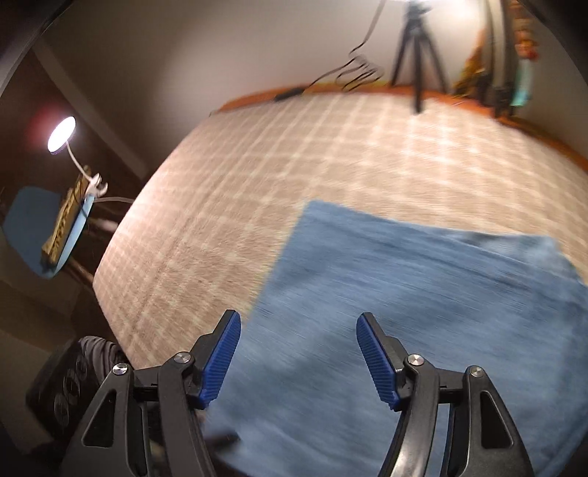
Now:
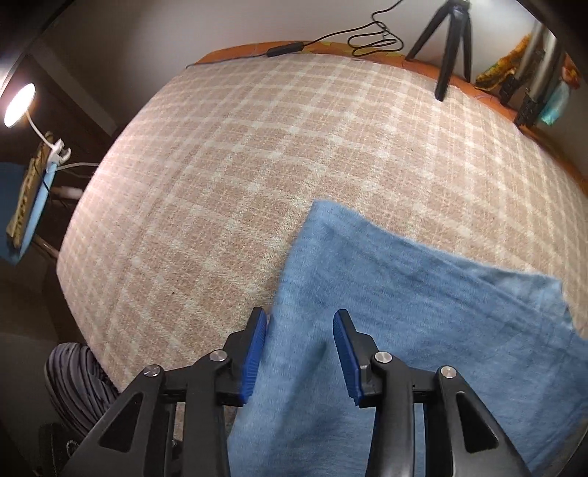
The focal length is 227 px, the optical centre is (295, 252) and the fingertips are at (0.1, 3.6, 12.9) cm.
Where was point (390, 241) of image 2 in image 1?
[366, 219]
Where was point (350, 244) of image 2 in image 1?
[330, 225]
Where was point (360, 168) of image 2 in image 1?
[347, 175]
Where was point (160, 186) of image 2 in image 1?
[193, 206]
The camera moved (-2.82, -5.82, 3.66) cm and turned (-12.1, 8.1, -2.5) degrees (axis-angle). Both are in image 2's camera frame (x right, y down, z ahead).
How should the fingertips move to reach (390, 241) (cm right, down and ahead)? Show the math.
Match in image 1: (366, 219)
Lens distortion: small
With the camera's turn undone = (366, 219) rotated by (12.1, -8.1, 2.5) degrees = (337, 172)
Shift in y = 172 − 241 = -69 px
Pixels from centre = 172 − 252 = -80 px
Depth = (focal length × move down − pixels from centre × move ahead) ÷ shift = (227 × (-5.82) − (-80) × 3.66) ÷ (-69) = (-1321.14 − (-292.8)) ÷ (-69) = -1028.34 ÷ (-69) = 14.9 cm
Right of the camera ≈ 6.7 cm
Down from the camera ≈ -0.8 cm
From the fingertips = (right, down, depth) − fingertips = (6.7, -0.8, 14.9) − (0.1, 3.6, 12.9) = (6.6, -4.4, 2.0) cm
Is that point where the fingertips would close? no
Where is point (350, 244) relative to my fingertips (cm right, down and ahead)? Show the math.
Match in image 1: (330, 225)
Lens distortion: small
With the camera's turn undone = (330, 225) rotated by (12.1, -8.1, 2.5) degrees = (301, 176)
Shift in y = 176 − 244 = -68 px
Pixels from centre = 176 − 252 = -76 px
Depth = (focal length × move down − pixels from centre × move ahead) ÷ shift = (227 × (-5.82) − (-76) × 3.66) ÷ (-68) = (-1321.14 − (-278.16)) ÷ (-68) = -1042.98 ÷ (-68) = 15.3 cm
Right of the camera = (x − centre x) × depth ÷ focal length = (350 − 295) × 15.3 ÷ 227 = 3.7 cm
Down from the camera = (y − centre y) × depth ÷ focal length = (244 − 252) × 15.3 ÷ 227 = -0.5 cm
From the fingertips = (right, down, depth) − fingertips = (3.7, -0.5, 15.3) − (0.1, 3.6, 12.9) = (3.6, -4.1, 2.4) cm
Is that point where the fingertips would close? no
